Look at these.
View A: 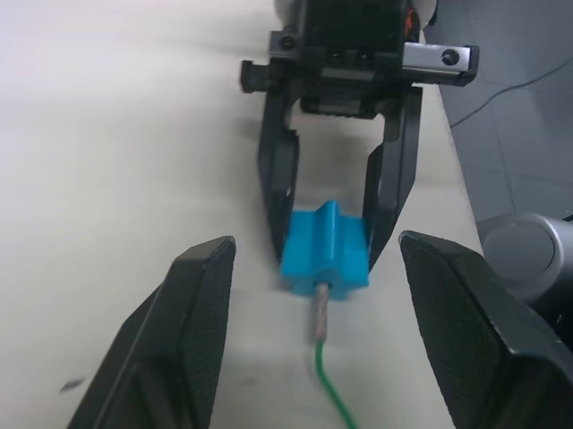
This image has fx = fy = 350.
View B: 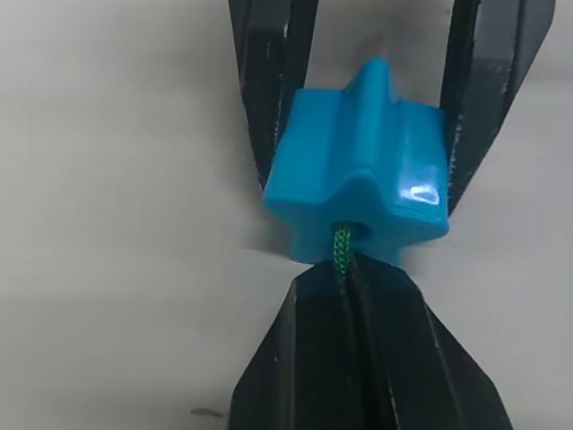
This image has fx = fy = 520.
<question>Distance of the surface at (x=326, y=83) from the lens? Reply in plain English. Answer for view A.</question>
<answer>That's 14.2 centimeters.</answer>
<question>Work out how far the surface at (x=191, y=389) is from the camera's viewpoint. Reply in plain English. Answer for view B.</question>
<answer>Looks like 9.2 centimeters.</answer>
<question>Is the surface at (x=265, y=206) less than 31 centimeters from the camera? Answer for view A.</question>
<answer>yes</answer>
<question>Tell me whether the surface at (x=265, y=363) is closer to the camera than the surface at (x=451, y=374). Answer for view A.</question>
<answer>no</answer>
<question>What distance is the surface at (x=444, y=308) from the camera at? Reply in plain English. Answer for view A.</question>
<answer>The depth is 7.2 centimeters.</answer>
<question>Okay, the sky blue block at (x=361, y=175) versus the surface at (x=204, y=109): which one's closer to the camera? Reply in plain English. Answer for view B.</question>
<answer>The sky blue block at (x=361, y=175) is closest.</answer>
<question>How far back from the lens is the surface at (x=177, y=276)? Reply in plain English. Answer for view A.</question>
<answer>6.9 centimeters from the camera.</answer>
